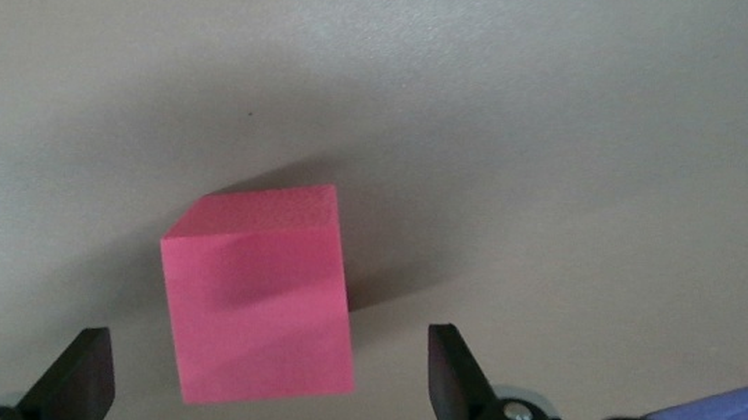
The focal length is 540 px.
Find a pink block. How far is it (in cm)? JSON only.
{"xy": [253, 265], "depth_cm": 17.7}
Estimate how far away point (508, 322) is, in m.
0.235
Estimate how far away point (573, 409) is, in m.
0.239
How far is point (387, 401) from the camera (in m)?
0.241
